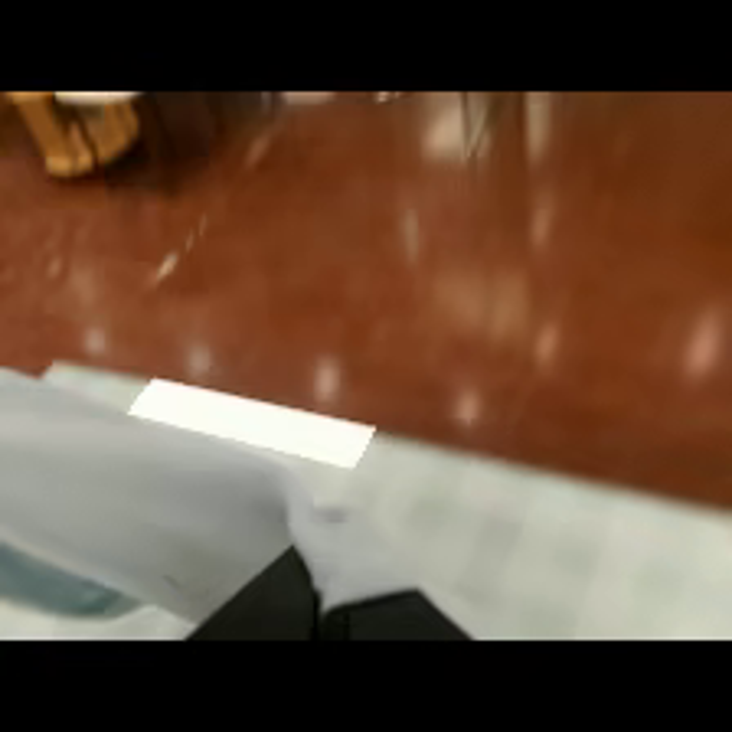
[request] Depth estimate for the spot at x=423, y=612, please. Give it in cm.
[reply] 14.3 centimetres.
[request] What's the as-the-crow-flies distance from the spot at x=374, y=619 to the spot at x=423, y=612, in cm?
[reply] 1.0 centimetres.
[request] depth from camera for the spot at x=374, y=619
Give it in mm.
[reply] 141 millimetres.
